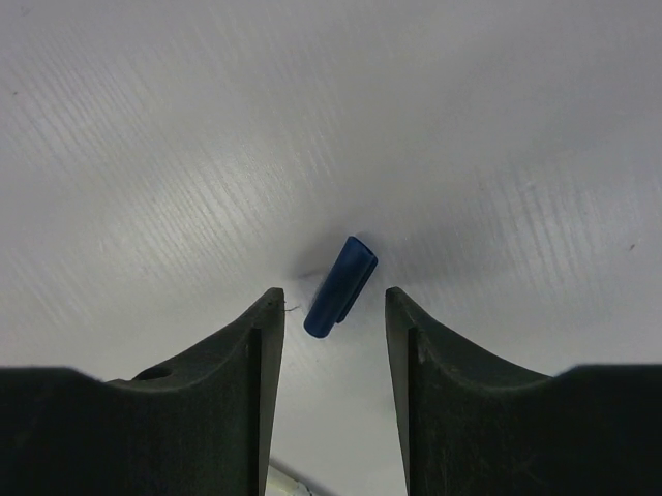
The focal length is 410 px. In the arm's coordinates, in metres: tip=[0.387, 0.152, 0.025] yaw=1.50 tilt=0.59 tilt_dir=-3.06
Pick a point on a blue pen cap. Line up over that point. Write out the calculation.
Blue pen cap: pixel (355, 264)
Going straight down, the gripper lands at: (335, 293)
Error right in the picture ≈ 0.007 m
Error up in the picture ≈ 0.013 m
Picture right, in the arm's axes = (cos(yaw), sin(yaw)) = (cos(1.50), sin(1.50)) = (0.071, 0.997)
Picture up, in the arm's axes = (-sin(yaw), cos(yaw)) = (-0.997, 0.071)
Move = error right × picture right + error up × picture up = 0.007 × (0.071, 0.997) + 0.013 × (-0.997, 0.071) = (-0.012, 0.008) m
New position = tip + move = (0.387, 0.152) + (-0.012, 0.008) = (0.375, 0.160) m
Length of the move = √((-0.012)² + 0.008²) = 0.014 m
Lined up to begin with (within 0.02 m)? 0.014 < 0.02, so yes
